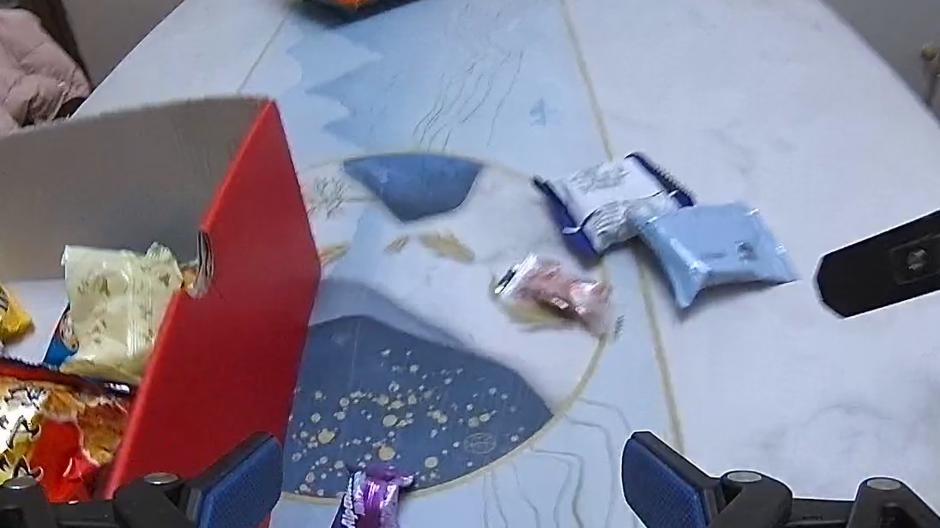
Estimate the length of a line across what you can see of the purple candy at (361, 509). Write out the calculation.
Real size ≈ 2.4 cm
Edge pixels: (339, 505), (398, 518)
Size in the image = √((398 − 339)² + (518 − 505)²) = 60 px
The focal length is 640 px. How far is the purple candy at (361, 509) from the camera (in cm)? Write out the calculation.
Depth = focal length × real size ÷ size in the image = 640 × 2.4 ÷ 60 = 25.6 cm
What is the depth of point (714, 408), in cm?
26.9
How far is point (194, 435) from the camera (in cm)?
19.1
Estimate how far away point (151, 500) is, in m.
0.086
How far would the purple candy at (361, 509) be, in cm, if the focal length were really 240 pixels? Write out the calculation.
Depth = focal length × real size ÷ size in the image = 240 × 2.4 ÷ 60 = 9.6 cm
